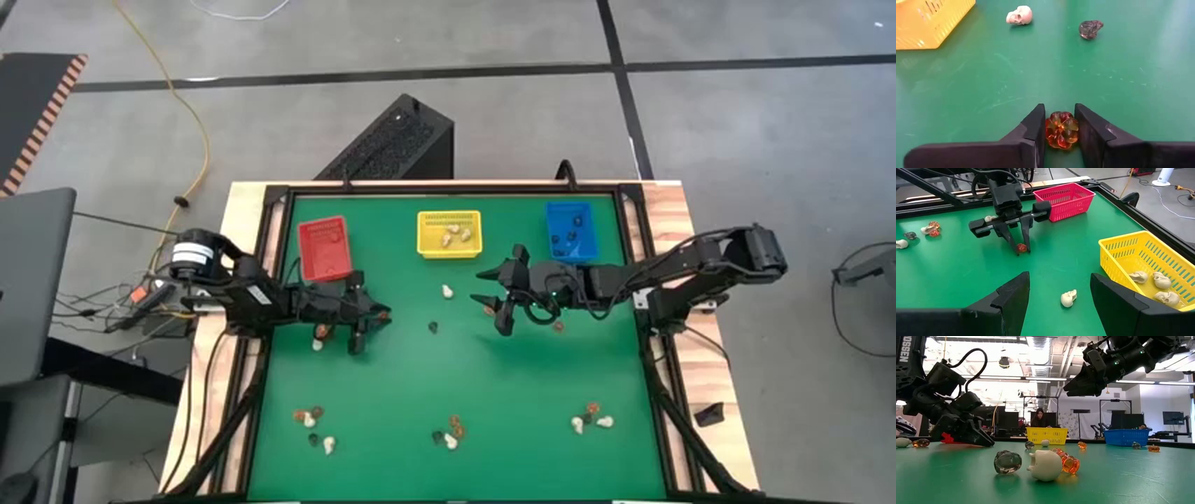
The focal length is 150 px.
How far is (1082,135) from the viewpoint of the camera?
0.285 feet

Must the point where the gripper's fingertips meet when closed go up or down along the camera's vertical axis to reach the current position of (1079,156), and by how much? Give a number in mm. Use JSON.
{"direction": "down", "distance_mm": 24}

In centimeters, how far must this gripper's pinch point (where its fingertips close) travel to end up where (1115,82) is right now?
5.0

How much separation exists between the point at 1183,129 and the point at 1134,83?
4.1cm

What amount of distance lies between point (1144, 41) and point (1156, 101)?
7.3 cm

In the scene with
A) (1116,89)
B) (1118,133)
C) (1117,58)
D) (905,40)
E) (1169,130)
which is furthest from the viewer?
(905,40)

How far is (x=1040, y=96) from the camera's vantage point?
120 millimetres

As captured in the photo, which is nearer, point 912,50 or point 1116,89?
point 1116,89

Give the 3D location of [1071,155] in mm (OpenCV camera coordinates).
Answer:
(15, 43, 91)

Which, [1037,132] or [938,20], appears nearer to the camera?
[1037,132]

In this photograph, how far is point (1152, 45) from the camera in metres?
0.144

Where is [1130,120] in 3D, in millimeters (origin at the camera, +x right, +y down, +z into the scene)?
(55, 23, 99)

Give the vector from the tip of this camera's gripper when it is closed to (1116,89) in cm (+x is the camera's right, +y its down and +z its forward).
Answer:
(4.3, -1.6, 0.5)

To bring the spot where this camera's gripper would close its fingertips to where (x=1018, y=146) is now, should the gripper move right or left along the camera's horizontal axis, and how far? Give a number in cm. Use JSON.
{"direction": "left", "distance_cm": 1.7}

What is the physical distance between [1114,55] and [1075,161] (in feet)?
0.329

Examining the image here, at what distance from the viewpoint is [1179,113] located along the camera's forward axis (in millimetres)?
99

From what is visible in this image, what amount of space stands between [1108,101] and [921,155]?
10.5cm

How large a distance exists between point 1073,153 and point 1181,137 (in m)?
0.066

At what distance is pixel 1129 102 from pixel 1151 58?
55mm

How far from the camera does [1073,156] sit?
3.58 inches

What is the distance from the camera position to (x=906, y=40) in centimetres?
16.7

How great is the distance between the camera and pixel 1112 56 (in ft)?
0.459

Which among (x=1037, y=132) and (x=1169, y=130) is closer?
(x=1037, y=132)

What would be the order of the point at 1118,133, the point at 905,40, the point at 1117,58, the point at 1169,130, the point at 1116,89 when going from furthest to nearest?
the point at 905,40, the point at 1117,58, the point at 1116,89, the point at 1169,130, the point at 1118,133

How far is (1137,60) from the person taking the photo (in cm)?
13.2

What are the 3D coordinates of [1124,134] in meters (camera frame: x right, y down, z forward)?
(0.033, 0.021, 0.064)

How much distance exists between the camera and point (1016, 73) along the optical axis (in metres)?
0.138
